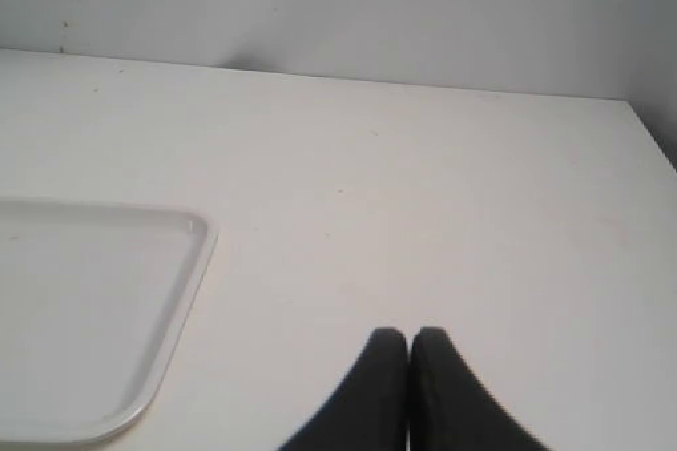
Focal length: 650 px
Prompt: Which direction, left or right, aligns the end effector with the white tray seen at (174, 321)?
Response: Left.

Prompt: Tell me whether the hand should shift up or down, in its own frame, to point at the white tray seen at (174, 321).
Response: Down.

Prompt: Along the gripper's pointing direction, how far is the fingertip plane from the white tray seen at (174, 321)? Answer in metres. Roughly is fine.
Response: About 0.24 metres.

